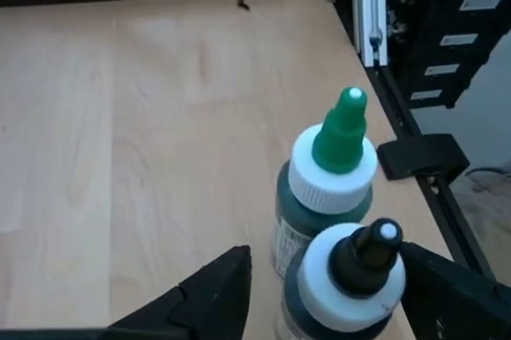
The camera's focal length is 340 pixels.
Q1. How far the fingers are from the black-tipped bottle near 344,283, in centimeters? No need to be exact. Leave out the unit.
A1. 3

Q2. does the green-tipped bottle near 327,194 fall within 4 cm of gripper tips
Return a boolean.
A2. true

